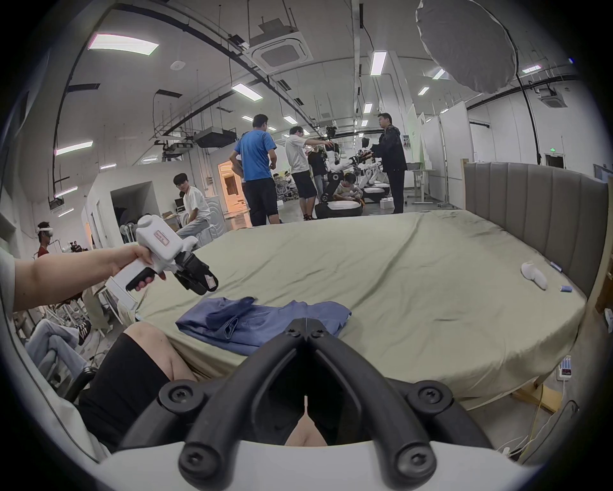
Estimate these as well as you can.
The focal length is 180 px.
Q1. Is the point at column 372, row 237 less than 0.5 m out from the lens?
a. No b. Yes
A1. a

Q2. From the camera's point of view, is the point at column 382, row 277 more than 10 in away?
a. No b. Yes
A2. b

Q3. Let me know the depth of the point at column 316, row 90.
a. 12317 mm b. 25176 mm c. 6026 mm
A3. c

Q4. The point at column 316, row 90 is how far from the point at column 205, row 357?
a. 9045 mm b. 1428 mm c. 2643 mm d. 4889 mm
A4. a

